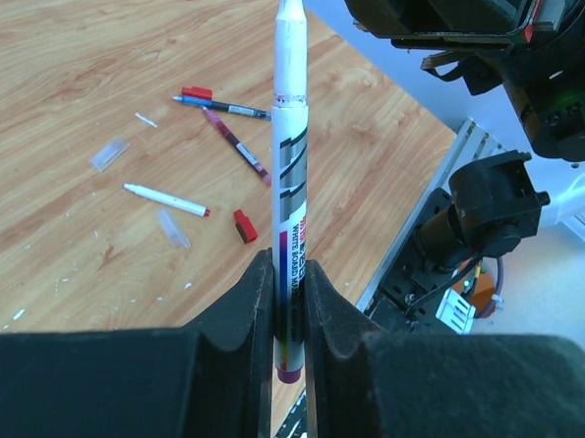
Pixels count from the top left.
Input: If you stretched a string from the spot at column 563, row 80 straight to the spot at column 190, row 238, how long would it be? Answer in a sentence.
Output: The distance separating the spot at column 563, row 80 and the spot at column 190, row 238 is roughly 307 millimeters.
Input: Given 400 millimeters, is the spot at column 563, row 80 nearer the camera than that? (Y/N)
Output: Y.
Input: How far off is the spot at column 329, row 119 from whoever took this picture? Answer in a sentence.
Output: The distance between the lens and the spot at column 329, row 119 is 521 millimeters.
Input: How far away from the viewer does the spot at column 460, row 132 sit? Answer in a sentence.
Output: The distance from the camera to the spot at column 460, row 132 is 640 millimeters.
